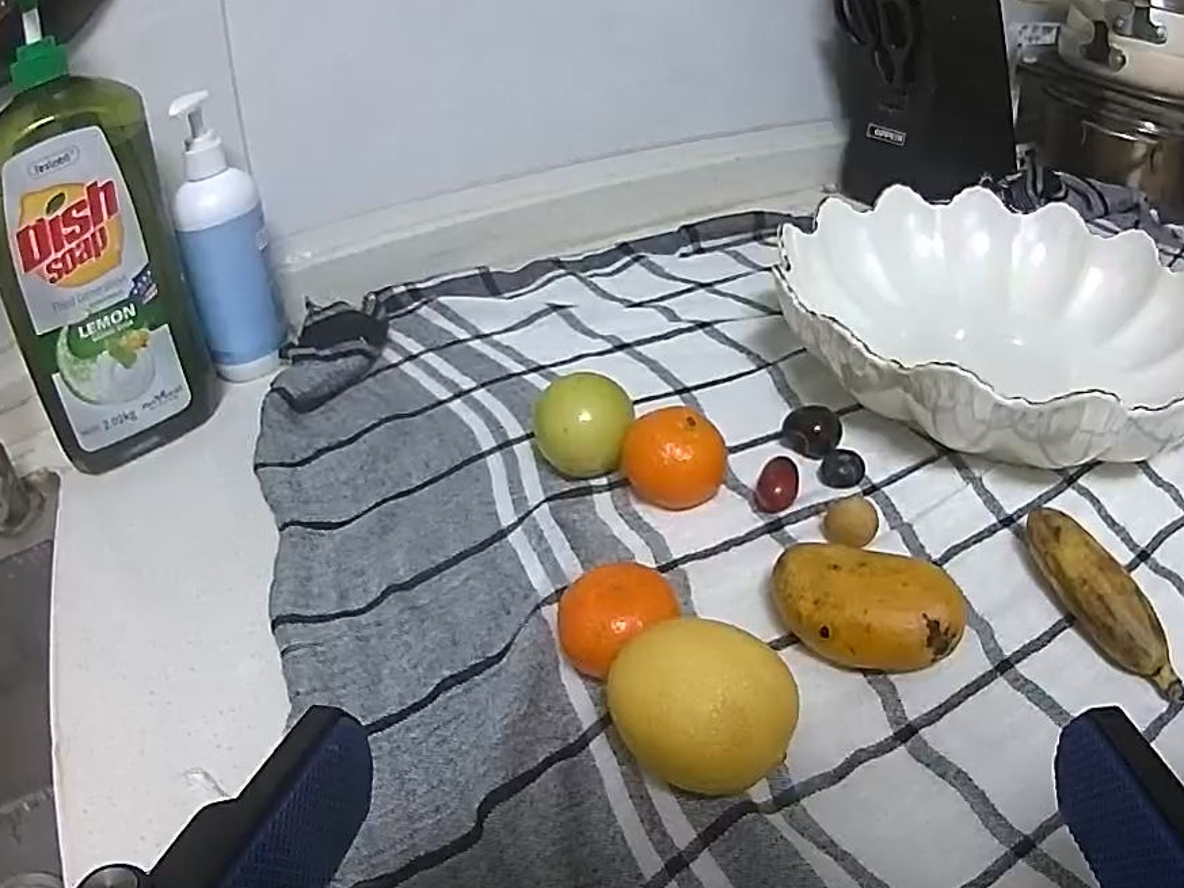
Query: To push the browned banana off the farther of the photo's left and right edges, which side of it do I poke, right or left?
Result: Right.
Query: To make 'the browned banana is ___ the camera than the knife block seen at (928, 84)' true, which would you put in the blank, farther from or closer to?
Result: Closer to.
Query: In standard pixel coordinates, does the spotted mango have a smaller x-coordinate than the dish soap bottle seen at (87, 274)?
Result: No.
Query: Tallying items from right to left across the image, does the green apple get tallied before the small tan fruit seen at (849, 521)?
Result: No.
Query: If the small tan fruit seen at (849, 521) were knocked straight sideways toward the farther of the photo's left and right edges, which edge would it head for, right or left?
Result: Left.
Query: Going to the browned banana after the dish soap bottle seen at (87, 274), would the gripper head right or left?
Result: Right.
